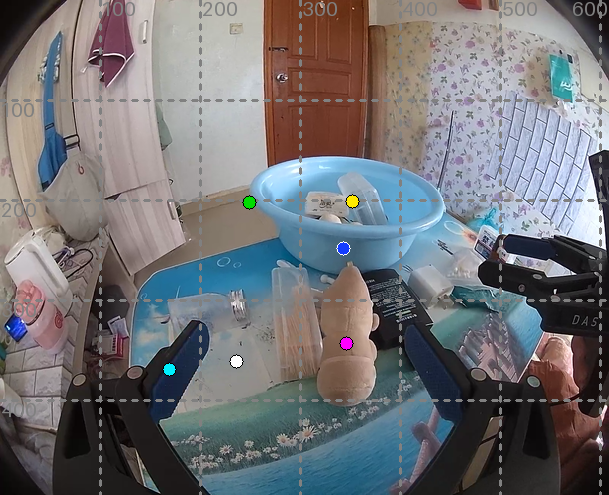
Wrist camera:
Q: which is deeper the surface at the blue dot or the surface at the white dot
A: The surface at the blue dot
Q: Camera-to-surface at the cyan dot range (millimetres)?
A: ~67 millimeters
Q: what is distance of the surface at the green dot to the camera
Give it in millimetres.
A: ~1620 millimeters
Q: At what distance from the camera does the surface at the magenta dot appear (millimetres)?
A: ~162 millimeters
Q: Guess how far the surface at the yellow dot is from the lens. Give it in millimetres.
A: ~234 millimeters
